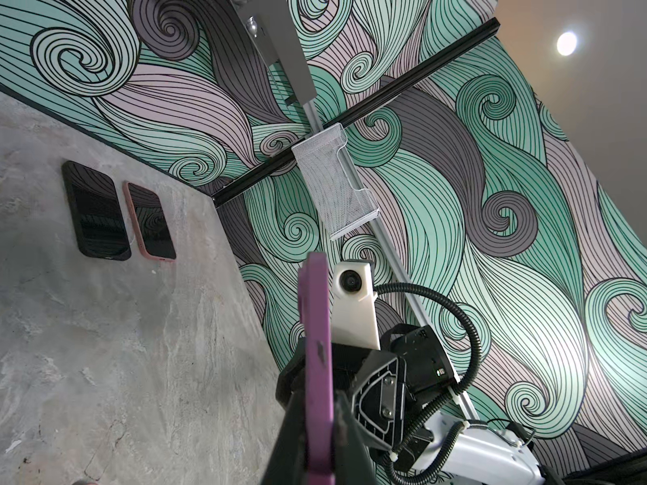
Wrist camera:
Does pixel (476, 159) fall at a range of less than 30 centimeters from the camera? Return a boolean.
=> false
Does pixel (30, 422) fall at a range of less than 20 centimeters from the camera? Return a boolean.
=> false
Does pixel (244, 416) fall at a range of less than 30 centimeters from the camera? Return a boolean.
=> false
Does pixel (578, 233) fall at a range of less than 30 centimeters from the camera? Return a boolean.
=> false
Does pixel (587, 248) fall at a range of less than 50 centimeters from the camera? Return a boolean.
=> false
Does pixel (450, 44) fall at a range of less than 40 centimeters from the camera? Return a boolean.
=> false
